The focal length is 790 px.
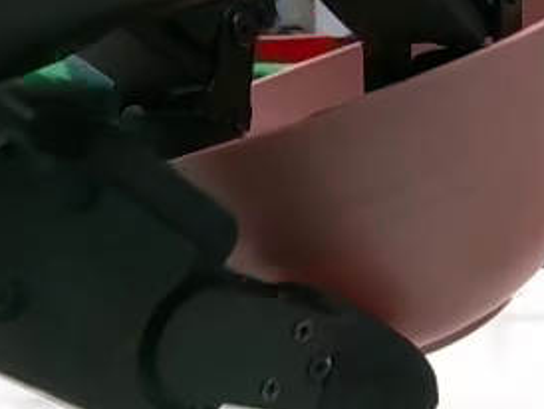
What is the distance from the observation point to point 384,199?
12.5 centimetres

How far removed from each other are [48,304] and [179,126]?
0.062 meters

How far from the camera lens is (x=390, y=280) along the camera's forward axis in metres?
0.132

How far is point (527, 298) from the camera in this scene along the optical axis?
0.427m

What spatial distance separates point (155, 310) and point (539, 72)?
7.4 cm

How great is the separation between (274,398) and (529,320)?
0.307 m

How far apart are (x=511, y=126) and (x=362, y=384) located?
0.160ft

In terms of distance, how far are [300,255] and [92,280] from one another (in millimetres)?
42

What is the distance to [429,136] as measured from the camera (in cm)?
12.2

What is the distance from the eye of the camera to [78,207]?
3.74 inches

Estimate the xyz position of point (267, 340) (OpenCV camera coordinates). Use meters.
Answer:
(0.000, 0.019, 0.113)

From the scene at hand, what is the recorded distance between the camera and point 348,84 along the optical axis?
23.8 centimetres

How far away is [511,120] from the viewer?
128 millimetres

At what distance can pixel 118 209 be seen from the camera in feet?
0.319

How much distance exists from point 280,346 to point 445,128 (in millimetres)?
42

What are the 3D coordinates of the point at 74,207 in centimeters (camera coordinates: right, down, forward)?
(-2.2, 0.0, 9.5)

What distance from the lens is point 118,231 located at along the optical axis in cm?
9.8

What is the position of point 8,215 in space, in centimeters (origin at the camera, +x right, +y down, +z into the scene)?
(-2.8, 0.1, 9.2)
